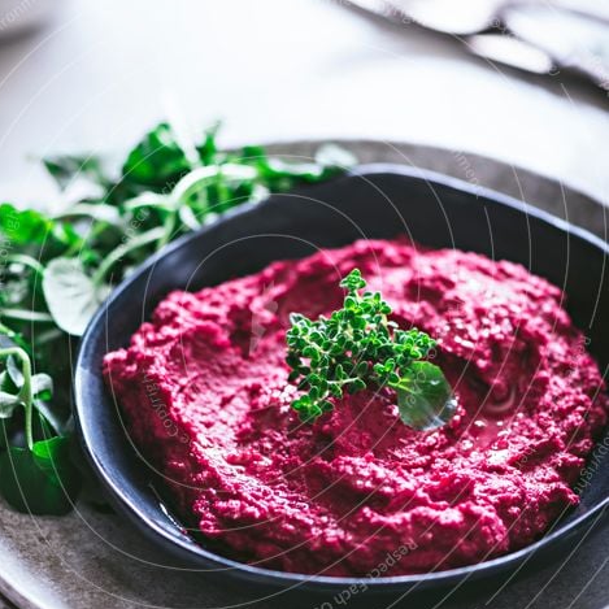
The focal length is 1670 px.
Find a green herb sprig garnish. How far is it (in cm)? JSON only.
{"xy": [365, 360], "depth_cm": 46.9}
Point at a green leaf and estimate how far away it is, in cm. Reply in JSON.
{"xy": [70, 295], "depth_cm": 53.2}
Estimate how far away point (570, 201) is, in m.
0.555
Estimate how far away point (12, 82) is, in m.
0.694
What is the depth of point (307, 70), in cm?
68.9
